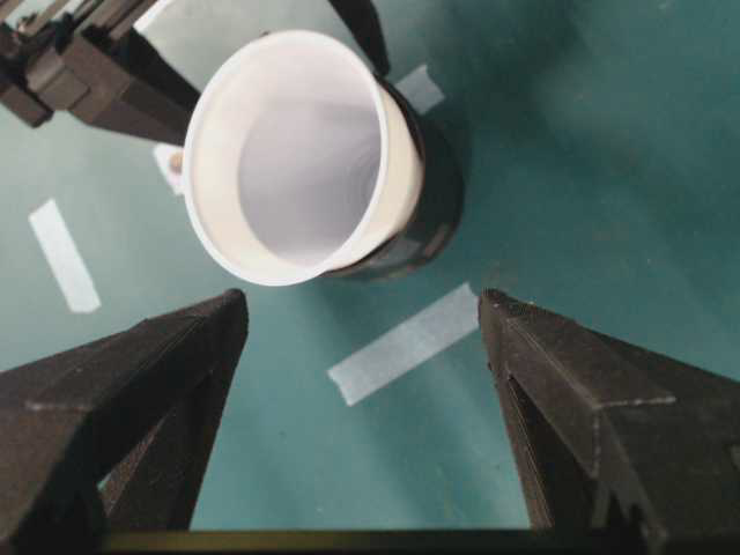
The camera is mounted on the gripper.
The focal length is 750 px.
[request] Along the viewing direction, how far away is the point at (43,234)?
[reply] 37.8 cm
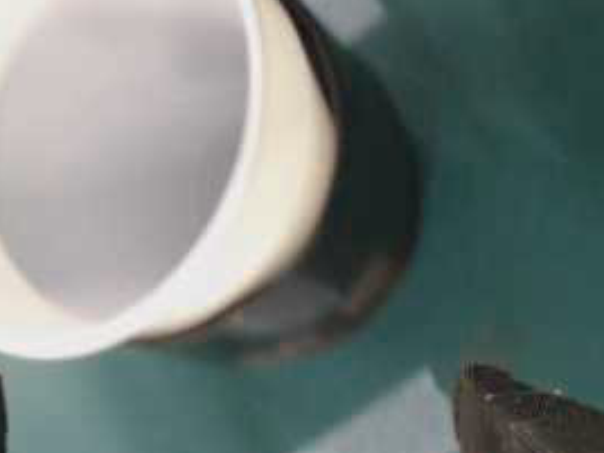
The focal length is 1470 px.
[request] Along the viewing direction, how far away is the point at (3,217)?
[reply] 22.5 cm
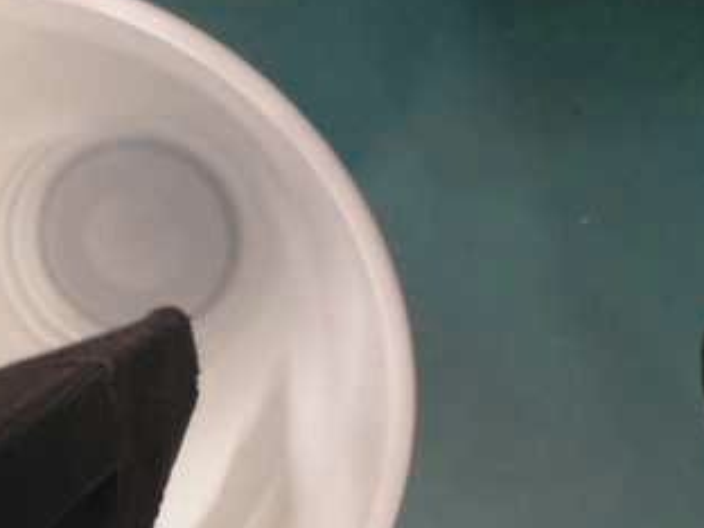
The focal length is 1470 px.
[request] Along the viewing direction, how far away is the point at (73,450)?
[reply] 12.7 cm
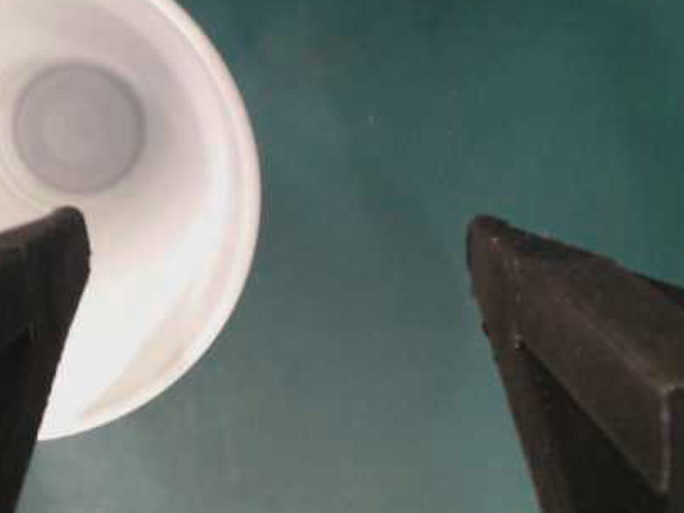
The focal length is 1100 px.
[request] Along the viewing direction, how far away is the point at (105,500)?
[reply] 25.9 cm
